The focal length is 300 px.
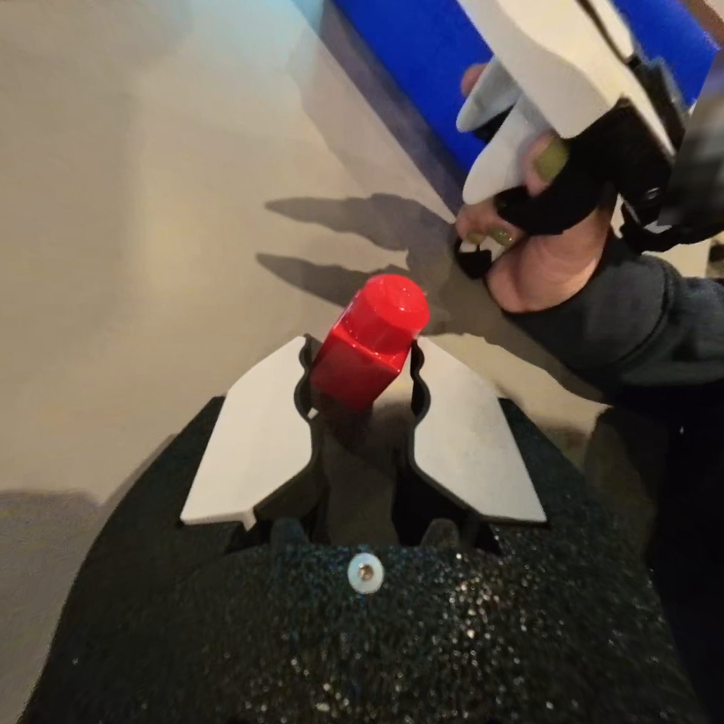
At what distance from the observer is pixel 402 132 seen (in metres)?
0.248

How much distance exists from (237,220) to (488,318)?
0.173 metres

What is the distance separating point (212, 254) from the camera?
0.533 feet

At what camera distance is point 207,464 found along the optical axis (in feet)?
0.237

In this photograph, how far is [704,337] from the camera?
0.184 meters

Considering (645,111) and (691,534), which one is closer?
(645,111)

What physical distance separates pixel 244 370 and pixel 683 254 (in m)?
0.478

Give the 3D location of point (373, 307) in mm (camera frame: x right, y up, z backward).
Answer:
(4, 19, -106)

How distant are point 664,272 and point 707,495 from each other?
0.468ft

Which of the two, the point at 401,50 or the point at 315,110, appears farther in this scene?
the point at 401,50

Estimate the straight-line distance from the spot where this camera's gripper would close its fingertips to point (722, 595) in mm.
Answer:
232

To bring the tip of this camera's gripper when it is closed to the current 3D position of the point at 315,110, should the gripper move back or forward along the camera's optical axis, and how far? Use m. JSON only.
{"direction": "forward", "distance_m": 0.078}

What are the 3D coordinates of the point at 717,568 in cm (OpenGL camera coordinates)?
(19.7, -11.4, -16.8)

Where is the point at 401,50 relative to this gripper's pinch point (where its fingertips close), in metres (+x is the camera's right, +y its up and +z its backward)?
(0.031, 0.244, -0.103)

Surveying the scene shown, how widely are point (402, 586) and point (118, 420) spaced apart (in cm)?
13.3

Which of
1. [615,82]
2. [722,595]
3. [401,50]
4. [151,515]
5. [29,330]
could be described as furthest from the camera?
[401,50]

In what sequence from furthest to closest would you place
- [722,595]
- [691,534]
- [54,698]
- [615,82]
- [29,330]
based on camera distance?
[691,534]
[722,595]
[29,330]
[615,82]
[54,698]

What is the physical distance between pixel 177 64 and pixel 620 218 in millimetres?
415

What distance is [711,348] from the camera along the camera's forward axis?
185 mm

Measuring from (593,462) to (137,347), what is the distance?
10.83 inches

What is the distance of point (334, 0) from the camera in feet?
0.895

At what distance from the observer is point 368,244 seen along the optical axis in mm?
200

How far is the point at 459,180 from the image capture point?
25.3cm

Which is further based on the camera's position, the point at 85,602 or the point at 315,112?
the point at 315,112

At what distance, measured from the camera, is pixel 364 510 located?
147 millimetres

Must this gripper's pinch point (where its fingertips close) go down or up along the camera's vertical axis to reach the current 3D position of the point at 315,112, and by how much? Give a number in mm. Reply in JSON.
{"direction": "up", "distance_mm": 173}

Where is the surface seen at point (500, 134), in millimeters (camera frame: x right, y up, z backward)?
(52, 86, -115)
